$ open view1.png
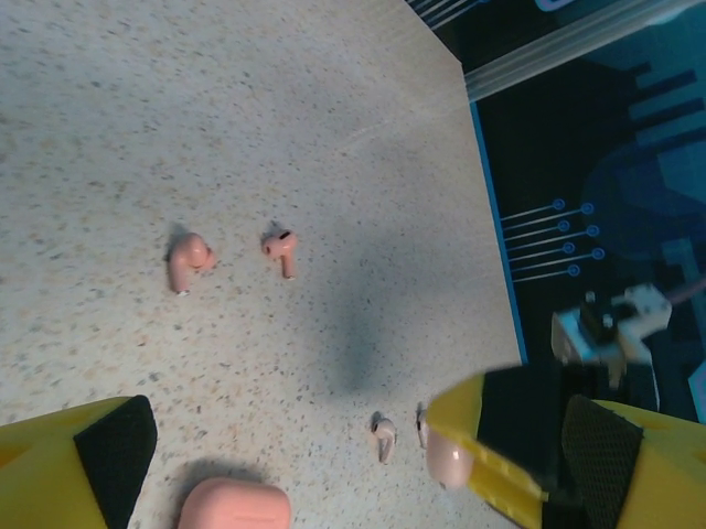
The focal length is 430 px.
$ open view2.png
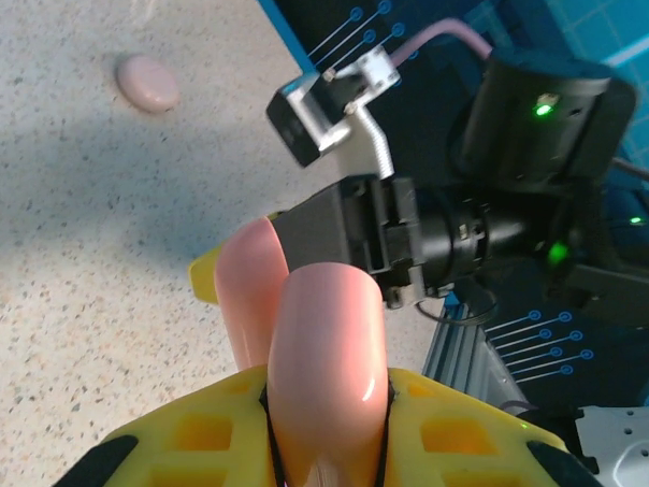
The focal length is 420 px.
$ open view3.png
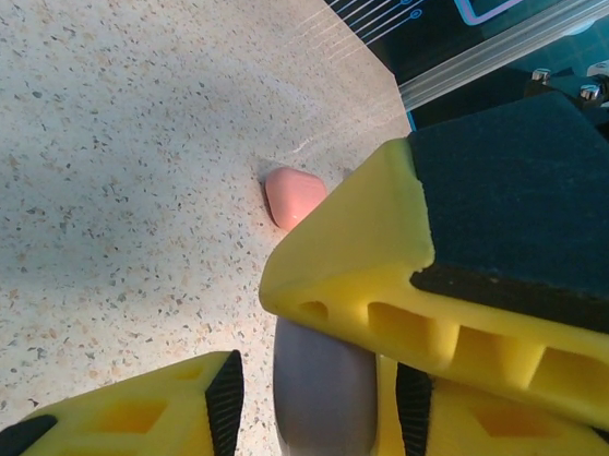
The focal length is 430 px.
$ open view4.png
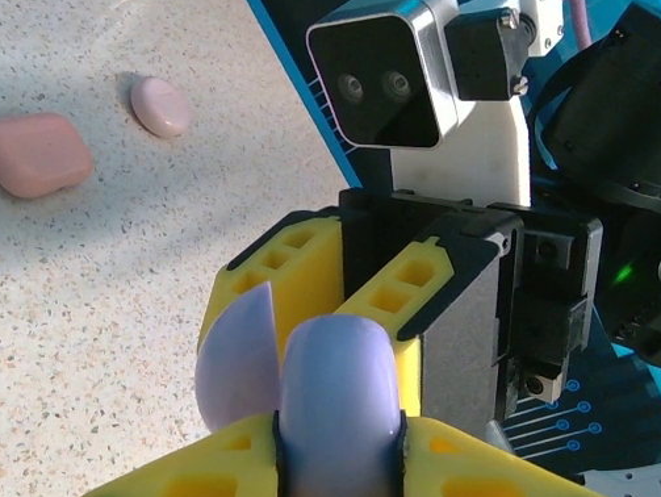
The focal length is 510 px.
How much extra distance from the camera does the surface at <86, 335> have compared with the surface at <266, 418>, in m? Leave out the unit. 0.19
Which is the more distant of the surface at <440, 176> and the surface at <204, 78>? surface at <204, 78>
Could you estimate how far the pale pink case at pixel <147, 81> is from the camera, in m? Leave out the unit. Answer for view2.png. 0.33
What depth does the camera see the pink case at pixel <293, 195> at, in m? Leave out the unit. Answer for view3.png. 0.28
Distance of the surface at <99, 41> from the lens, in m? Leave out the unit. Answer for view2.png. 0.33
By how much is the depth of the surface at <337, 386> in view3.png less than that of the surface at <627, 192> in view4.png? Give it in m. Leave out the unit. 0.12
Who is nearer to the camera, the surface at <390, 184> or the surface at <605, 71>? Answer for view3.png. surface at <390, 184>
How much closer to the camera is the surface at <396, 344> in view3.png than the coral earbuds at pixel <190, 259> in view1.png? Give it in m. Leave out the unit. 0.15
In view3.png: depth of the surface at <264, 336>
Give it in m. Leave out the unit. 0.24
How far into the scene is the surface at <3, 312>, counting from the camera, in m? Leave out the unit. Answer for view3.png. 0.14
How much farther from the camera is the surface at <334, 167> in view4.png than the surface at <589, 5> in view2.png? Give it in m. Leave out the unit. 0.18
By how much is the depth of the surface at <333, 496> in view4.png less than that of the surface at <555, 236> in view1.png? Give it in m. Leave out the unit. 0.62
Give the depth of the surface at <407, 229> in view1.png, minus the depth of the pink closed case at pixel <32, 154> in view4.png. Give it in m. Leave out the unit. 0.16
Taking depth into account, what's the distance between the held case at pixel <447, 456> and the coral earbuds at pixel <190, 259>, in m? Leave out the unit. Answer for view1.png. 0.17
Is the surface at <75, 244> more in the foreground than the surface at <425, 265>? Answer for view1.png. Yes
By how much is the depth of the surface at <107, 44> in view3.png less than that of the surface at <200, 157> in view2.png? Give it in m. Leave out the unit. 0.15
